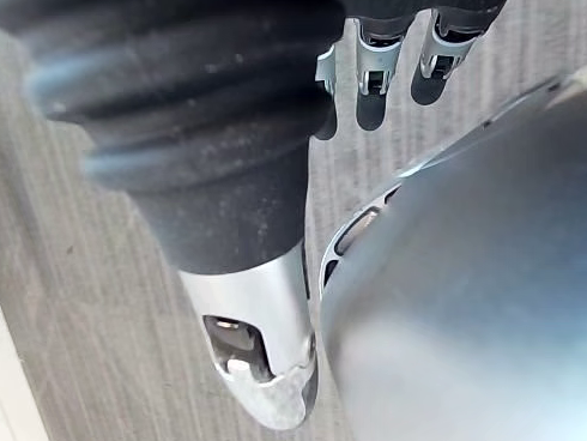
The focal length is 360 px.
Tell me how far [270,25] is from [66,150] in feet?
3.21

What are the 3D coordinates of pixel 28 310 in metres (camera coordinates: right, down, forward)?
(-0.725, 0.249, 0.995)

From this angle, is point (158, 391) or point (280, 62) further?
point (158, 391)

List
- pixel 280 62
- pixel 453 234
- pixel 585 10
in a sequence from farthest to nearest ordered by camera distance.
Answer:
pixel 585 10 → pixel 453 234 → pixel 280 62

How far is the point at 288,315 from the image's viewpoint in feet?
0.23

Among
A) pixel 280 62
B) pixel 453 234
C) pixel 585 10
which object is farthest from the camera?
pixel 585 10

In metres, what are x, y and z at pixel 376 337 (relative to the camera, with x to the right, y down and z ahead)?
(0.018, 0.026, 0.077)

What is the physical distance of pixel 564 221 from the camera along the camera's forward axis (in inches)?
2.99

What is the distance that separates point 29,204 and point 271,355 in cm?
109.3

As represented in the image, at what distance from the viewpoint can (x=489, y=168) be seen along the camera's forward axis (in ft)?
0.29

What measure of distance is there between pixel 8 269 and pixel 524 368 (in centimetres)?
124.6

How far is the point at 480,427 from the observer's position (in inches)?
2.35

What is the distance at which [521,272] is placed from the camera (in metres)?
0.07

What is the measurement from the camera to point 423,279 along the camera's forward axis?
7.7 centimetres

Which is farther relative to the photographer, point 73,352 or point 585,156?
point 73,352

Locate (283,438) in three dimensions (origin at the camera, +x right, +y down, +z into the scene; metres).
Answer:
(-0.021, 0.468, 0.750)

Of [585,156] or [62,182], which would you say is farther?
[62,182]

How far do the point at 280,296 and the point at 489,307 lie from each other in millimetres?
41

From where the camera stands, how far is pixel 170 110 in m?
0.05

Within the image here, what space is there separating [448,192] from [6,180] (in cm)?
117.0

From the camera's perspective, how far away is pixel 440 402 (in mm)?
67

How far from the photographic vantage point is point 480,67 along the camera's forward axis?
0.54 meters
